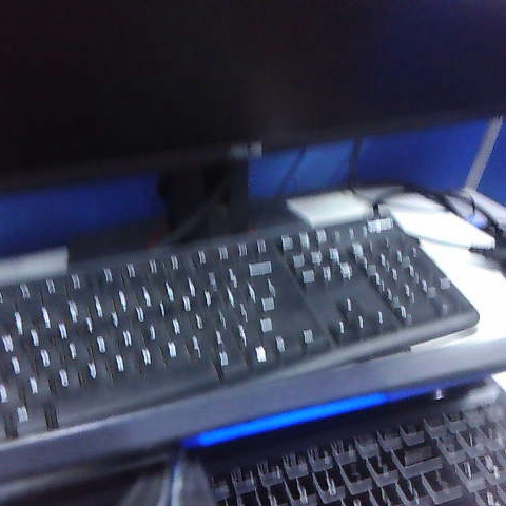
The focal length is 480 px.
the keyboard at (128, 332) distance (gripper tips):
27.9 centimeters.
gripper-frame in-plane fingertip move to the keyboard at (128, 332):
6.6 centimeters to the left / 15.0 centimeters down.
